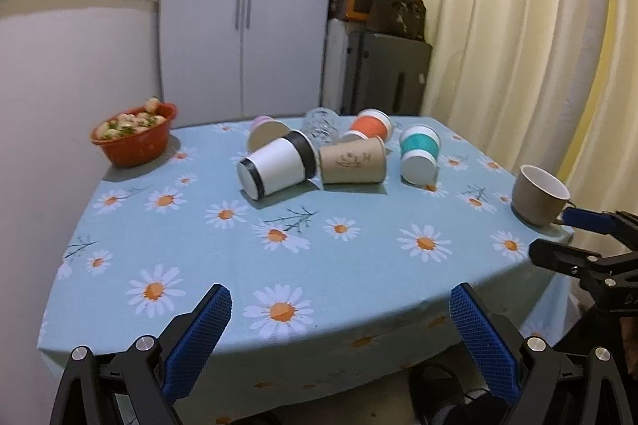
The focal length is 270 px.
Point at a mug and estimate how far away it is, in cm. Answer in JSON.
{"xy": [541, 197], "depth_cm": 33.1}
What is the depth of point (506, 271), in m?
0.294
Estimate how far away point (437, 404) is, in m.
0.443
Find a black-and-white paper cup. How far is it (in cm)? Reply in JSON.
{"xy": [283, 163], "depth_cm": 33.5}
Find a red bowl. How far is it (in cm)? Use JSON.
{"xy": [128, 151], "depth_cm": 34.6}
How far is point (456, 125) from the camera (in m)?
1.221
